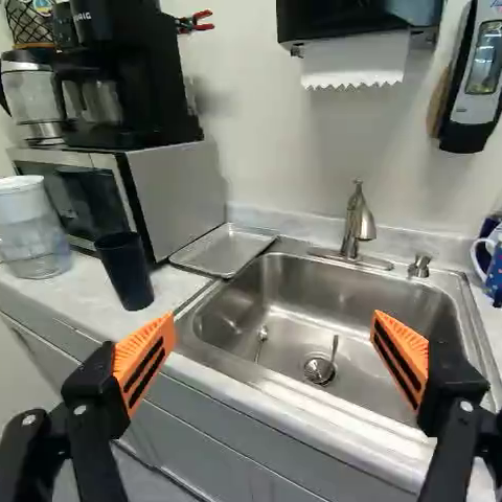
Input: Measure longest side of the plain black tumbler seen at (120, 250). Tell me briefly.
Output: About 18.1 centimetres.
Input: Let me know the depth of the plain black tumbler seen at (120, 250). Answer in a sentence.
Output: It's roughly 49.9 centimetres from the lens.
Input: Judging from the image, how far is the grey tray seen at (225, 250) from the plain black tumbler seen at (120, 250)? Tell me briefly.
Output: About 35.1 centimetres, straight-line.
